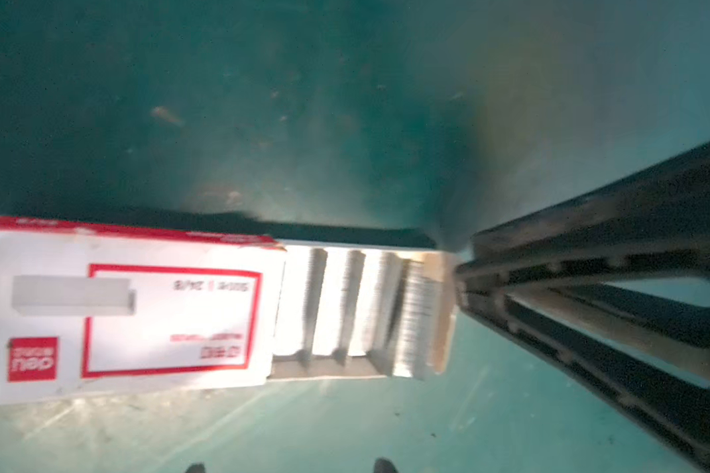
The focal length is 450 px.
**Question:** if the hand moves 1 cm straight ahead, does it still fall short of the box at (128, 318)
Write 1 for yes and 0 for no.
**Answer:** 1

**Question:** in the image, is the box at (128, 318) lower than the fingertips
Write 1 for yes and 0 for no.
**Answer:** 0

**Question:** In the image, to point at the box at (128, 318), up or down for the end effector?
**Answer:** up

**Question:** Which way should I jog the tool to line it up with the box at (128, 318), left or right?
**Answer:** left

